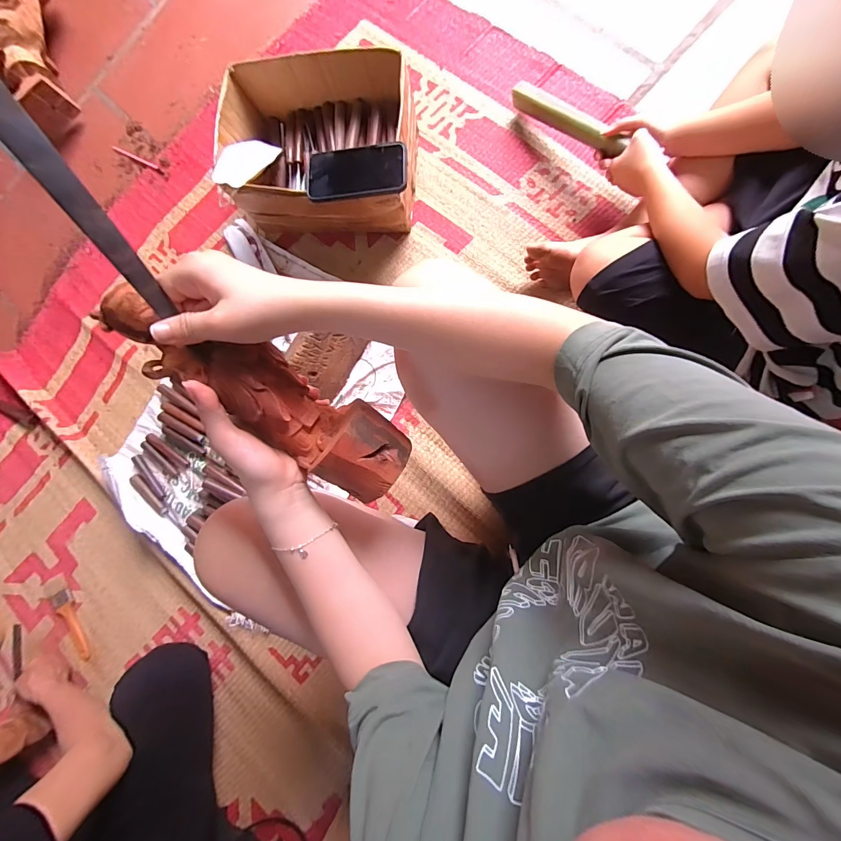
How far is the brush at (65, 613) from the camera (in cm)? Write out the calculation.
Edge pixels: (49, 580), (91, 656)
Real size parallel to the image plane: about 18.3 cm
Size in the image = sqrt((91 - 49)^2 + (656 - 580)^2) = 87 px
Focal length: about 370 px
Distance = focal length * real size / size in the image = 370 * 18.3 / 87 = 77.8 cm
